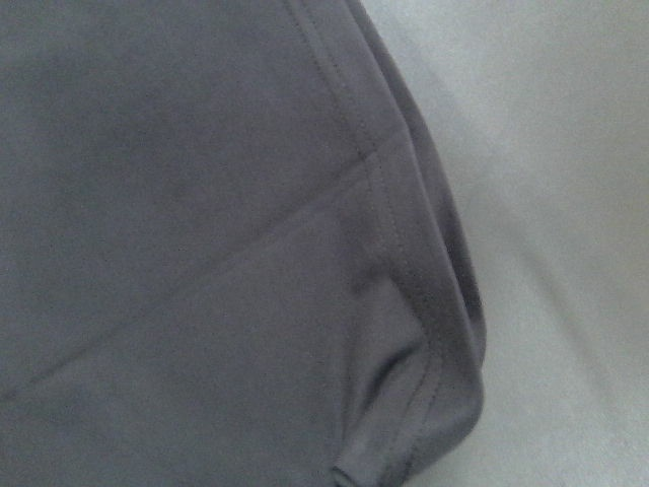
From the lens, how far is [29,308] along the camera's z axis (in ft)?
0.665

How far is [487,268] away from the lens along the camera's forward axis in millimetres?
189

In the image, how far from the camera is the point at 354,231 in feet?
0.627

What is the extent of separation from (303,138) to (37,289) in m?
0.133

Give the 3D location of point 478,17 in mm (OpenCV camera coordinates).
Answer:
(61, -89, 186)

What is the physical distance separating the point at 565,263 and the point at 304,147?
0.374ft

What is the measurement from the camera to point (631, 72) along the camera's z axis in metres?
0.183

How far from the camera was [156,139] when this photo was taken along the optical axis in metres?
0.196

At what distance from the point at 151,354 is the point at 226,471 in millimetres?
58

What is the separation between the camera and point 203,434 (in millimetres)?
195

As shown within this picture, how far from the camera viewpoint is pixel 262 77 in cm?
19.2

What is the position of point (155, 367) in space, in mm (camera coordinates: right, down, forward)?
(-72, 53, 197)

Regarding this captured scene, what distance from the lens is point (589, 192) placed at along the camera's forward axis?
0.185 m

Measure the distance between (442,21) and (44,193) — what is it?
18.1 centimetres

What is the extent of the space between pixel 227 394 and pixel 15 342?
0.096m

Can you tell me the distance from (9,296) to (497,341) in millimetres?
208

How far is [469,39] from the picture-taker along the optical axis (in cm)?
18.7

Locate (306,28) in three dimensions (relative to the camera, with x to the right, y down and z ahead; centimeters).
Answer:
(-0.8, -8.7, 19.1)
